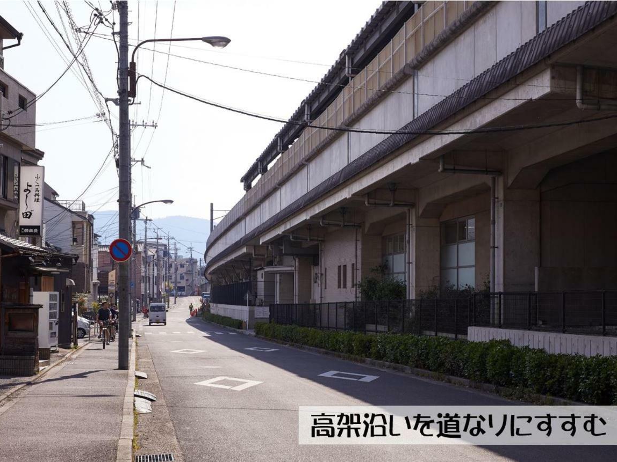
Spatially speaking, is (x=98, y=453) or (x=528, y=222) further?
(x=528, y=222)

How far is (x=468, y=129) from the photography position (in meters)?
18.1

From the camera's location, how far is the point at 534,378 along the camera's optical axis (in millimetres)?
14705

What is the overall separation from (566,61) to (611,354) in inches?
226

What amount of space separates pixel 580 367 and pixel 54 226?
183 ft

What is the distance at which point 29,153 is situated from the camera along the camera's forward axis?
2753 centimetres

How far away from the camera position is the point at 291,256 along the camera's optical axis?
5410cm

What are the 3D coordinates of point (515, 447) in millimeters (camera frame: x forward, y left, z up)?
(9789, -2765, -2905)

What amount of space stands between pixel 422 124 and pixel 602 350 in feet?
28.4

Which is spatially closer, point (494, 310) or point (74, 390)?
point (74, 390)

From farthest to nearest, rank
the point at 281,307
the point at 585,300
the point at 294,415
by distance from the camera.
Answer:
the point at 281,307
the point at 585,300
the point at 294,415

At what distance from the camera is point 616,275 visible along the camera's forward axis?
72.2 ft

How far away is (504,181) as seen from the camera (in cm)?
2147

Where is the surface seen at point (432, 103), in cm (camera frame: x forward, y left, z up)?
(2160, -366, 376)

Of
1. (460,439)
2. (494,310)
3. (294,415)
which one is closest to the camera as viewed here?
(460,439)

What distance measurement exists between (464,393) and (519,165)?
758cm

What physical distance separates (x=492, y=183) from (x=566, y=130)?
13.5ft

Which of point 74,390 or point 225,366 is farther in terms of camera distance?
point 225,366

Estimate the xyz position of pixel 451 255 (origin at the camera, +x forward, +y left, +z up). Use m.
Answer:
(29.12, -5.68, -0.98)

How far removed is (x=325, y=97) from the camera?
4159cm

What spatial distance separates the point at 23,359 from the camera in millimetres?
17348

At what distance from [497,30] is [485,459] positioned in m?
11.8

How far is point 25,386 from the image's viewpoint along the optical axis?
15.3 m
